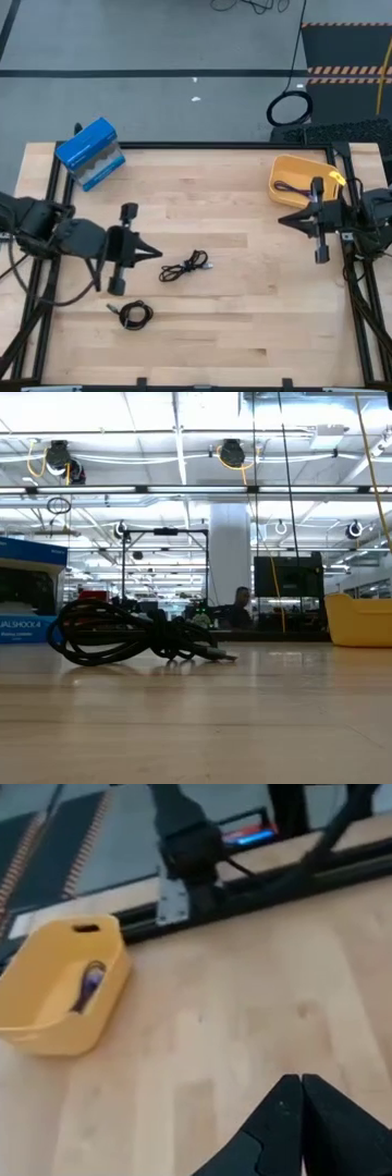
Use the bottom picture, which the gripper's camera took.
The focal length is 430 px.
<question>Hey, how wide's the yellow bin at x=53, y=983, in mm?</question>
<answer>It measures about 160 mm.</answer>
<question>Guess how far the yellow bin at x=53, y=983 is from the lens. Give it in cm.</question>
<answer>Its depth is about 64.3 cm.</answer>
